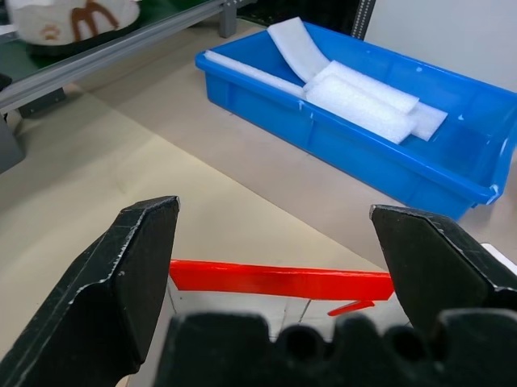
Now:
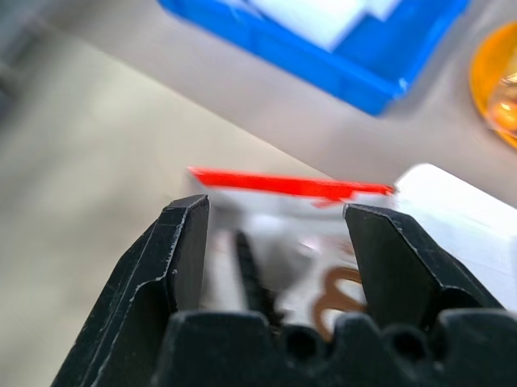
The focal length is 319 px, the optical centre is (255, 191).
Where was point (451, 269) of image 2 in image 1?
on the gripper
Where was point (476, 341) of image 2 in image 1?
on the gripper
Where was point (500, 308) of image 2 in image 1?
on the gripper
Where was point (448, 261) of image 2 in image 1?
on the gripper
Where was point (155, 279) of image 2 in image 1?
on the gripper
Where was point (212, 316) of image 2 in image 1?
on the gripper
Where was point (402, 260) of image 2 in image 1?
on the gripper
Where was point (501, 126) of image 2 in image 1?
out of view
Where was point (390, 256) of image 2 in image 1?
on the gripper
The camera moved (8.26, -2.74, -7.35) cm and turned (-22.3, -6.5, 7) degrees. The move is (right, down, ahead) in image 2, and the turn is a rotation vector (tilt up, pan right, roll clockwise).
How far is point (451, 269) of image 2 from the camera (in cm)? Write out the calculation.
Match in image 1: it moves with the camera, so can't triangulate
Depth ~ 6.3 cm
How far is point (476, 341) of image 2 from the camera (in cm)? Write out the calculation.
Match in image 1: it moves with the camera, so can't triangulate
Depth ~ 5.5 cm
